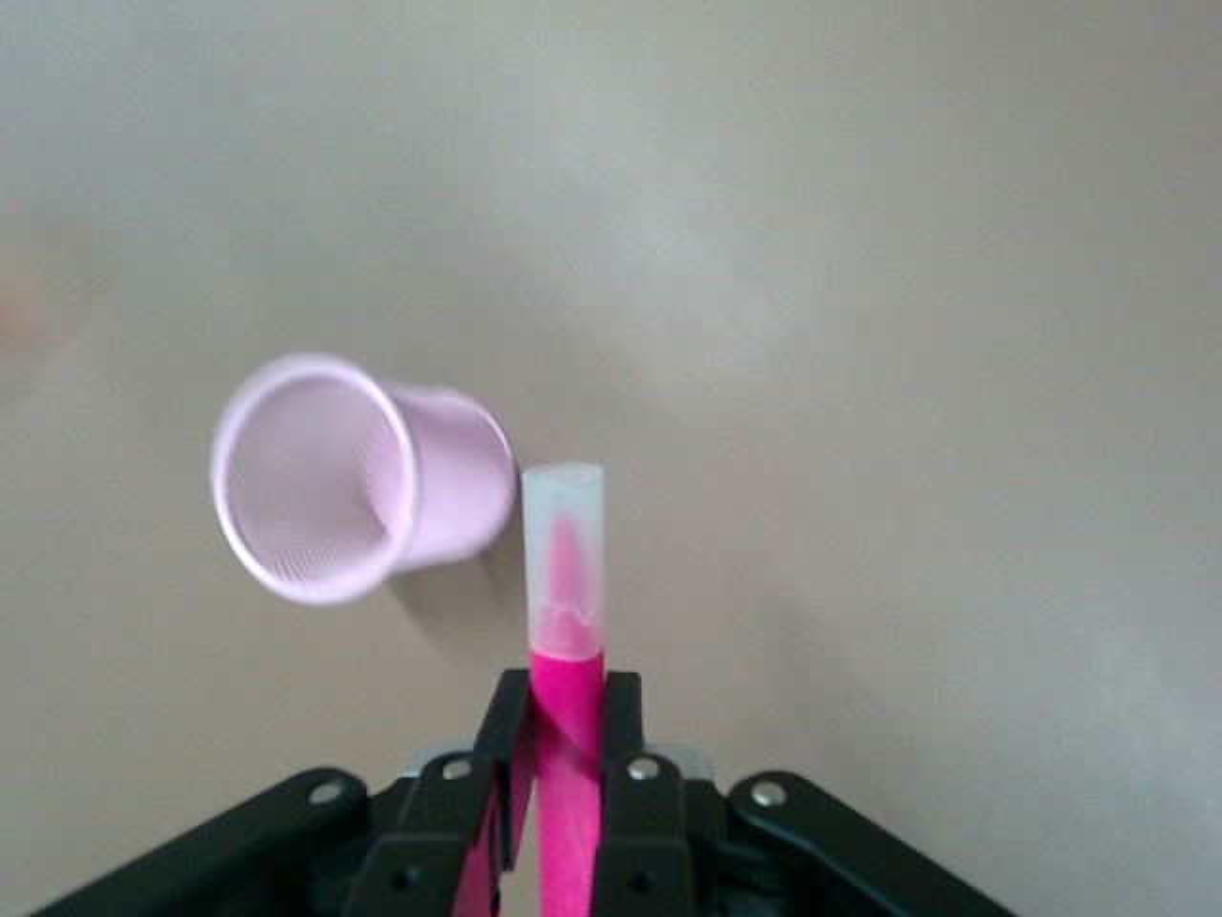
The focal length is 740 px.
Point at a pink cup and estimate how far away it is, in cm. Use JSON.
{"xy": [354, 478], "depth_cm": 36.5}
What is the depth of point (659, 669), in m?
0.342
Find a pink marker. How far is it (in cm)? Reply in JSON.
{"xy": [562, 495], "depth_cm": 13.7}
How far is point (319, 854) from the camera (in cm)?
10.4
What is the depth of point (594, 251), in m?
0.348
